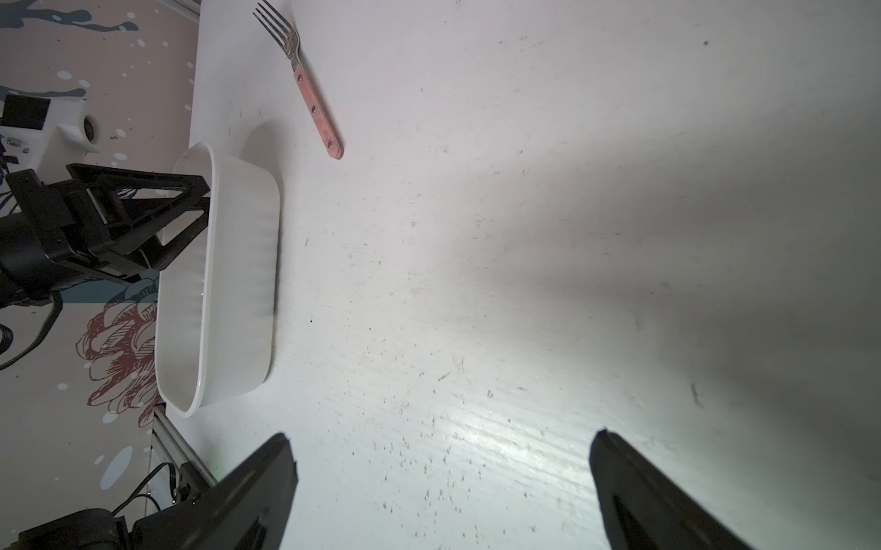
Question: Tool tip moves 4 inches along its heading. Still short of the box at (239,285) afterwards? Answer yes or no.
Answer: Yes

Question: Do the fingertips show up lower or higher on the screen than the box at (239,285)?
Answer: Lower

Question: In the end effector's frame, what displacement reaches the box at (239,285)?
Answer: Left 7.4 inches; down 1.9 inches; forward 7.3 inches

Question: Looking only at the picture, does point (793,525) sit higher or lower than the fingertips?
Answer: Lower

